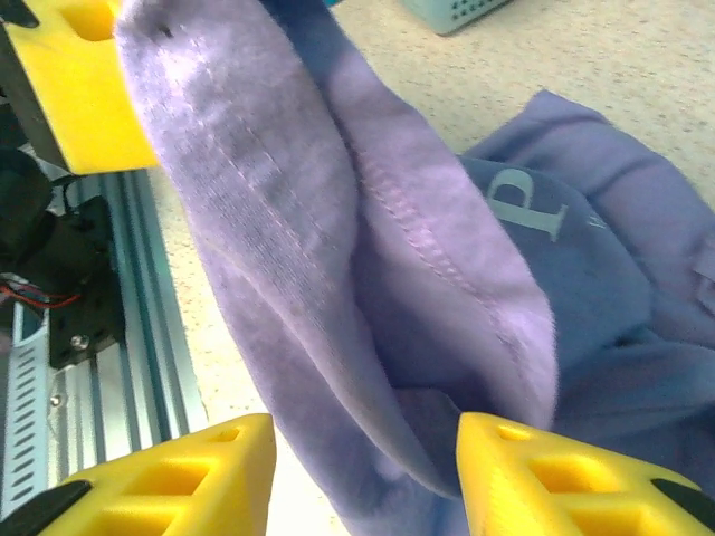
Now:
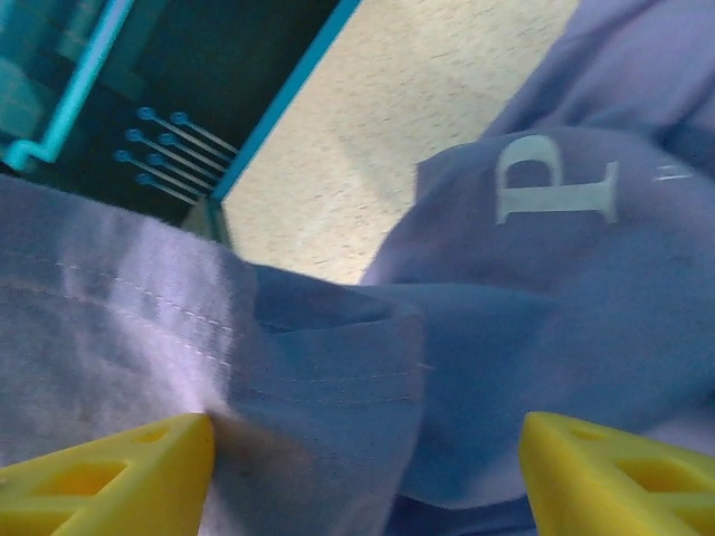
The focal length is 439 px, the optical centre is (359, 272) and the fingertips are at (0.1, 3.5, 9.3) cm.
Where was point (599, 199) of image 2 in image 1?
[550, 224]
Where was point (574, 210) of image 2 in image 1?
[532, 227]
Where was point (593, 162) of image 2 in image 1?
[551, 200]
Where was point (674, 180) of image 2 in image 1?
[596, 227]
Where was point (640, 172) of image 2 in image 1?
[578, 216]
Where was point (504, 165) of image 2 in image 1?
[496, 183]
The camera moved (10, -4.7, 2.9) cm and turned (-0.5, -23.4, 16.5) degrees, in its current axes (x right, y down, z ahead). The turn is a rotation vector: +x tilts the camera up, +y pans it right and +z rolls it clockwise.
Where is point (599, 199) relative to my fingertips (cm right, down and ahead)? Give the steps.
Same point in image 1: (550, 224)
Lens distortion: small
With the camera's turn undone = (550, 224) rotated by (0.5, 23.4, -16.5) degrees = (792, 103)
Disparity in x = 792 - 599 = 193 px
Pixels from centre = 792 - 359 = 433 px
Depth = (focal length * move right - pixels from centre * move ahead) / disparity = (439 * 10 - 433 * 2.9) / 193 = (4390 - 1255.7) / 193 = 3134.3 / 193 = 16.2 cm
Right of the camera = (x - centre x) * depth / focal length = (599 - 359) * 16.2 / 439 = 8.9 cm
Down from the camera = (y - centre y) * depth / focal length = (199 - 272) * 16.2 / 439 = -2.7 cm
From the fingertips = (right, down, depth) - fingertips = (8.9, -2.7, 16.2) - (0.1, 3.5, 9.3) = (8.8, -6.2, 6.9) cm
Would closing now pinch that exact spot? no
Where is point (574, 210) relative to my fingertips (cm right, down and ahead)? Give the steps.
Same point in image 1: (532, 227)
Lens distortion: small
With the camera's turn undone = (532, 227) rotated by (0.5, 23.4, -16.5) degrees = (763, 116)
Disparity in x = 763 - 574 = 189 px
Pixels from centre = 763 - 359 = 404 px
Depth = (focal length * move right - pixels from centre * move ahead) / disparity = (439 * 10 - 404 * 2.9) / 189 = (4390 - 1171.6) / 189 = 3218.4 / 189 = 17.0 cm
Right of the camera = (x - centre x) * depth / focal length = (574 - 359) * 17.0 / 439 = 8.3 cm
Down from the camera = (y - centre y) * depth / focal length = (210 - 272) * 17.0 / 439 = -2.4 cm
From the fingertips = (right, down, depth) - fingertips = (8.3, -2.4, 17.0) - (0.1, 3.5, 9.3) = (8.2, -5.9, 7.7) cm
Would closing now pinch that exact spot? no
